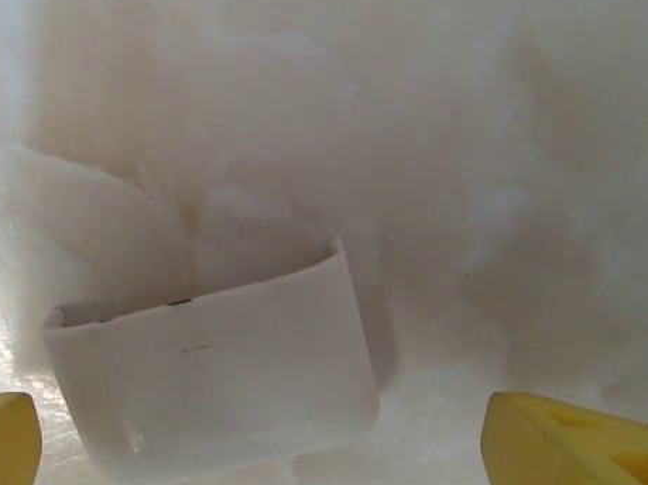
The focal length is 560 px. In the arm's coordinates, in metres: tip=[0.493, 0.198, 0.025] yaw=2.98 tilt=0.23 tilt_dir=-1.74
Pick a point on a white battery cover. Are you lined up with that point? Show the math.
White battery cover: at (218, 377)
Going straight down, the gripper lands at: (262, 410)
Gap right in the image ≈ -0.007 m
Gap up in the image ≈ 0.007 m
Image right, in the arm's axes = (cos(yaw), sin(yaw)) = (cos(2.98), sin(2.98)) = (-0.987, 0.161)
Image up, in the arm's axes = (-sin(yaw), cos(yaw)) = (-0.161, -0.987)
Move = gap right × image right + gap up × image up = -0.007 × (-0.987, 0.161) + 0.007 × (-0.161, -0.987) = (0.006, -0.008) m
Target = tip + move = (0.493, 0.198) + (0.006, -0.008) = (0.499, 0.190) m
Distance to move = √(0.006² + (-0.008)²) = 0.010 m
Lined up (within 0.02 m)? 0.010 < 0.02, so yes
